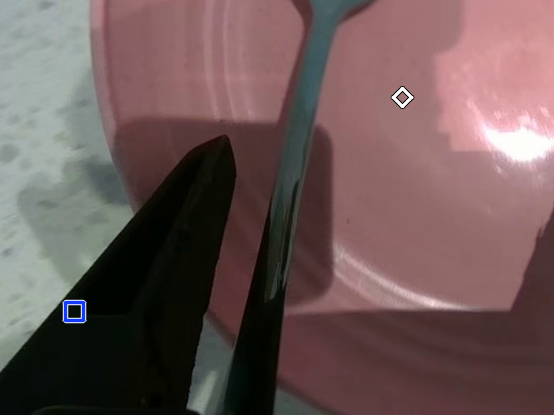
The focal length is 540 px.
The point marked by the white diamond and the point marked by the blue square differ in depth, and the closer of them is the point marked by the blue square.
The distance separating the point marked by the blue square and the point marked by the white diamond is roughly 8.4 cm.
